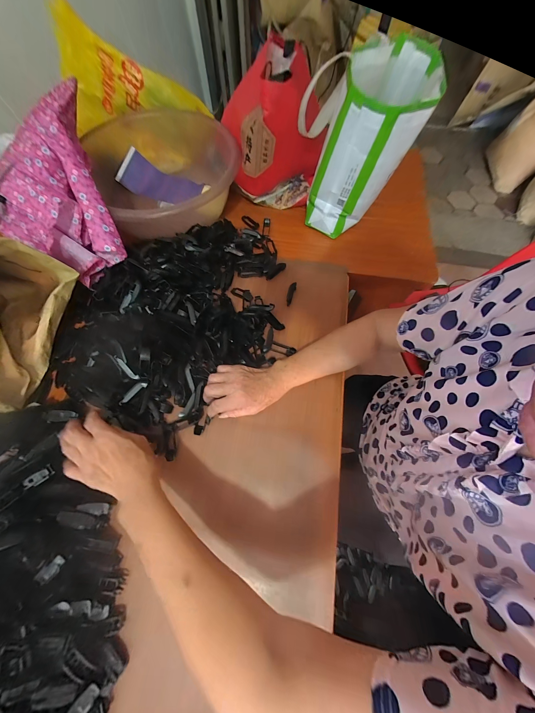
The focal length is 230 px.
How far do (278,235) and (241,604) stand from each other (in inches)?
25.61

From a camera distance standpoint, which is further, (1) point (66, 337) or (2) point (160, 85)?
(2) point (160, 85)

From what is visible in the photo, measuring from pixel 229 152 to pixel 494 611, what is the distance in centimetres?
81.1

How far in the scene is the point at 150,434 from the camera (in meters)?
0.402

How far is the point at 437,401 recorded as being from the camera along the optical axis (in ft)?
0.954

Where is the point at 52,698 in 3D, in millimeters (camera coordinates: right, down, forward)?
(-241, 384, 262)

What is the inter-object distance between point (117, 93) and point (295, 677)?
3.492 ft

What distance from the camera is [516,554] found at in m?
0.179

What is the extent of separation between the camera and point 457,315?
0.930 ft

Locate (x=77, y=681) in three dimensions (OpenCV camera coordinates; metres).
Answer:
(-0.225, 0.385, 0.277)

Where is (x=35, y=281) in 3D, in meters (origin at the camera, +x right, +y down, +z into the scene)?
(-0.442, -0.142, 0.445)

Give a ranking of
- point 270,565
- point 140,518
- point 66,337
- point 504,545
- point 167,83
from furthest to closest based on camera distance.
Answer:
point 167,83
point 66,337
point 270,565
point 140,518
point 504,545

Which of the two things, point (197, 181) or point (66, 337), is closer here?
point (66, 337)

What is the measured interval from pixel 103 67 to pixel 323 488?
1.024 m

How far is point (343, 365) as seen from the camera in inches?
16.66

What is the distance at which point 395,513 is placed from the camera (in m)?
0.375

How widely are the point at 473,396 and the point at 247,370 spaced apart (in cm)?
29.5

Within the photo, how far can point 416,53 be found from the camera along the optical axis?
49.4cm

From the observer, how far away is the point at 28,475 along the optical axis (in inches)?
12.89

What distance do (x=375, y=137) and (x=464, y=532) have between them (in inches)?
23.03

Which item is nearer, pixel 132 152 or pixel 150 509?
pixel 150 509

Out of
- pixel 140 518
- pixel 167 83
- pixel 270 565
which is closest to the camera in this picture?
pixel 140 518

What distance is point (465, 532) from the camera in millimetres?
221
